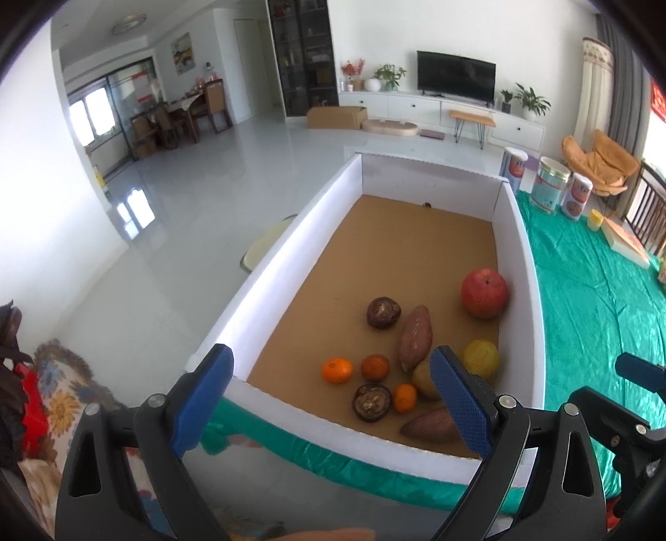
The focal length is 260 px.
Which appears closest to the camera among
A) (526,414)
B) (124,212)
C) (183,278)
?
(526,414)

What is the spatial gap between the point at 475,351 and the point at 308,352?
19.8 centimetres

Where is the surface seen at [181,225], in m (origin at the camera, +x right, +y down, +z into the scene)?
(-1.048, -0.353, 1.585)

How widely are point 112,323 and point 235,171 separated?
5.360 ft

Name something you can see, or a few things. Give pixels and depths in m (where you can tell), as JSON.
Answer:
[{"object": "white cardboard box", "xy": [266, 274], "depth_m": 0.277}, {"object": "red apple", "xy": [483, 293], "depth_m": 0.282}, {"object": "green tablecloth", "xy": [590, 300]}, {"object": "sweet potato", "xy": [415, 337], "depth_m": 0.266}, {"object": "patterned cushion", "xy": [54, 399]}, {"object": "yellow citrus", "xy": [481, 357], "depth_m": 0.235}]

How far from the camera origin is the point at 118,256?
4.747 feet

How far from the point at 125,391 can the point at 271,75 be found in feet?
16.317

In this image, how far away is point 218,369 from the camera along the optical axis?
3.53 inches

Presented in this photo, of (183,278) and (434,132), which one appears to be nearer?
(183,278)

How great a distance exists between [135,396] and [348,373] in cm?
106.2

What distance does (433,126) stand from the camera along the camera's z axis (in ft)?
7.633

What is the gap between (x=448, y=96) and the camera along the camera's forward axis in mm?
2104

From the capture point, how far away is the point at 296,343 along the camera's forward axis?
31.9 cm

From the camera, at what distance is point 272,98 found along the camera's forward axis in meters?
3.851

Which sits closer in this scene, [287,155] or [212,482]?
[212,482]

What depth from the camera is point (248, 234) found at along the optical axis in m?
1.413

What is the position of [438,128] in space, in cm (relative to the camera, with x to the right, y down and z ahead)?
(120.2, -161.5, 231.4)

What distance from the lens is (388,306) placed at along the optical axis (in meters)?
0.315
